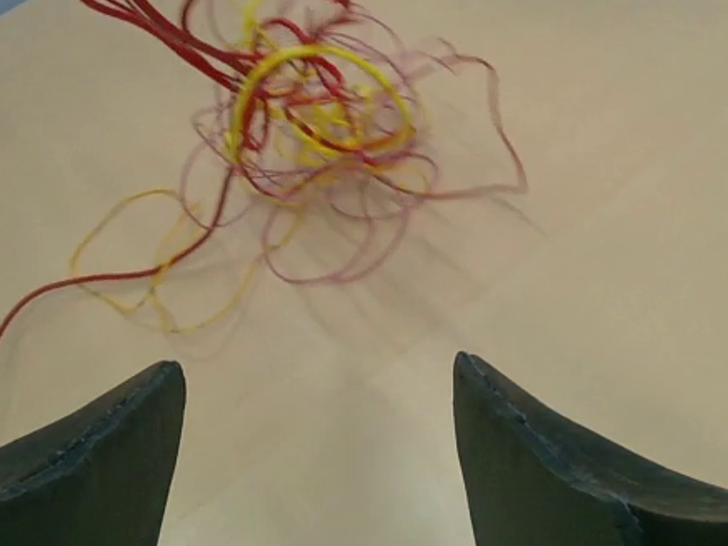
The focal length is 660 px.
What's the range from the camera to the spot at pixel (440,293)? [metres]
The depth is 0.30 metres.
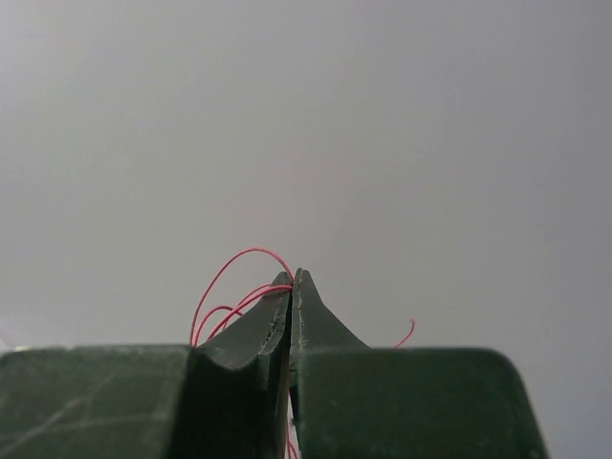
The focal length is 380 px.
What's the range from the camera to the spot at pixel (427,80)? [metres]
The depth is 0.38 metres.
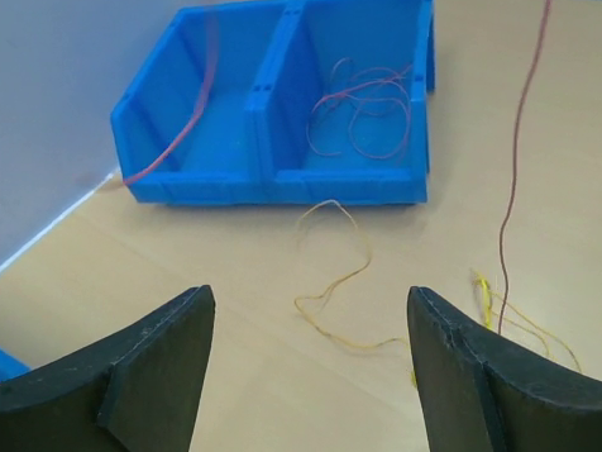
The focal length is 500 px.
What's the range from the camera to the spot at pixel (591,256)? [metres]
The depth is 0.40 metres.
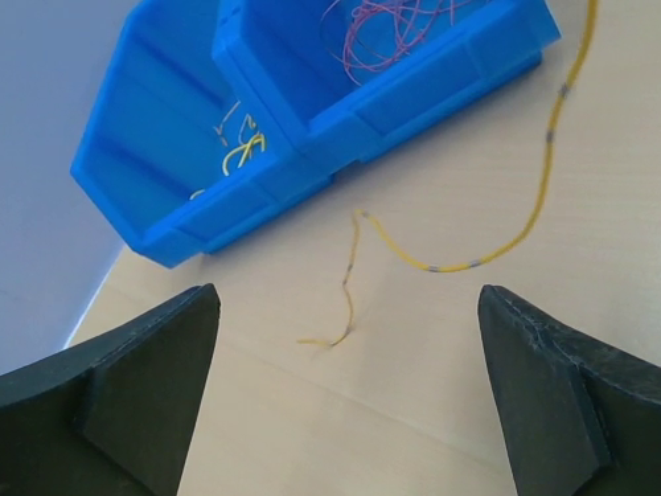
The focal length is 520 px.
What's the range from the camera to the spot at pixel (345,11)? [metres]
The depth is 0.44 metres.
